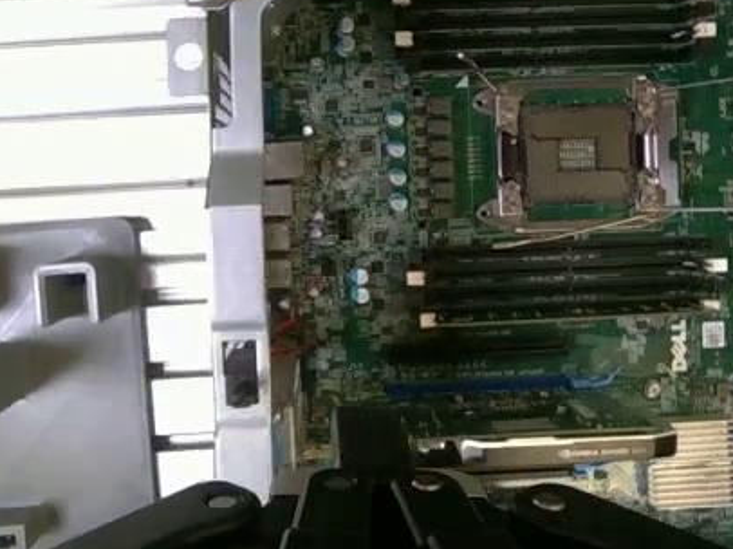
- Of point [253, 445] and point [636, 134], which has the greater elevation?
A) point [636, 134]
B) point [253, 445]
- B)
